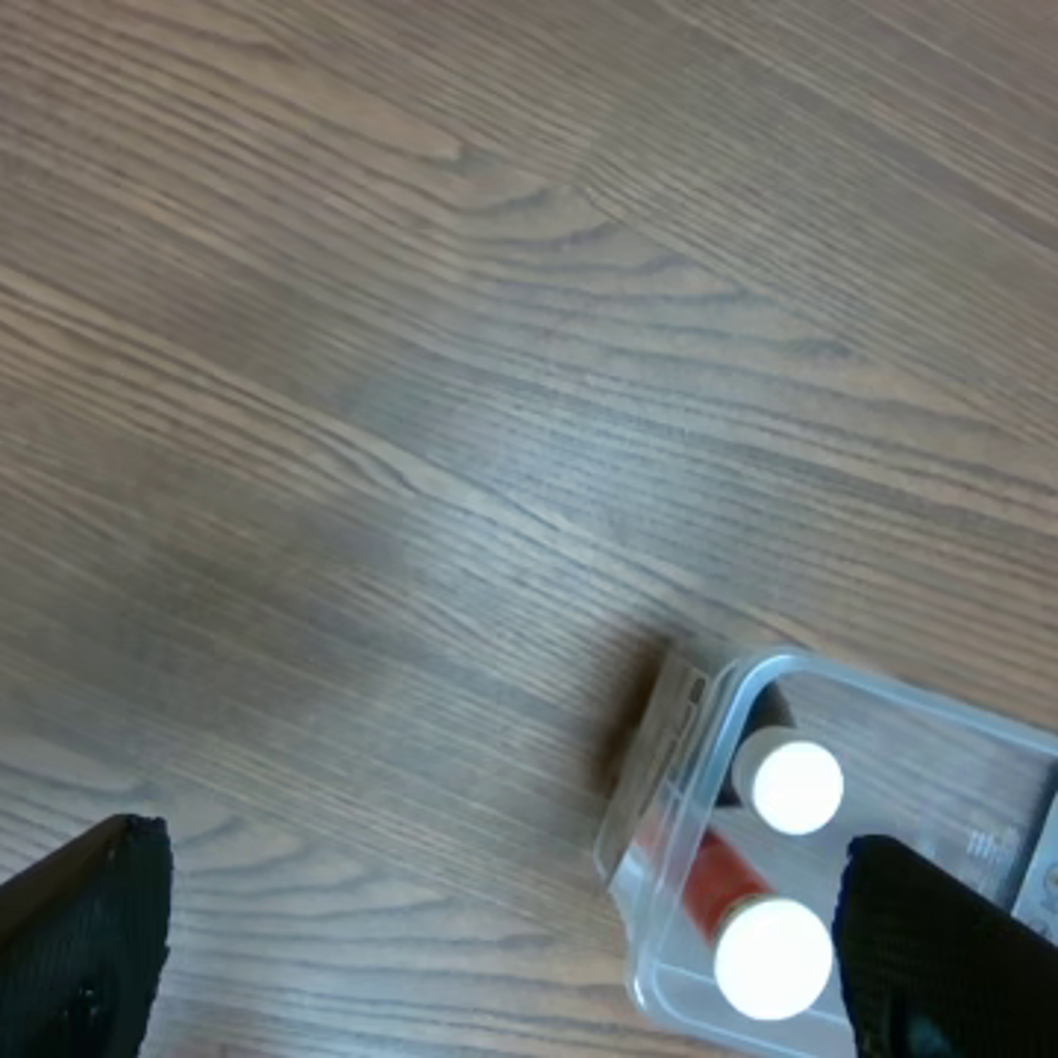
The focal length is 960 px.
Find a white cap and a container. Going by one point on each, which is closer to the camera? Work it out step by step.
White cap: at (794, 794), depth ≈ 29.6 cm
Container: at (971, 783), depth ≈ 43.5 cm
Comparison: 29.6 < 43.5
Answer: white cap
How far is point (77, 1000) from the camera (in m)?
0.08
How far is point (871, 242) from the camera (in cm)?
41.4
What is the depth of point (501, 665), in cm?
39.7
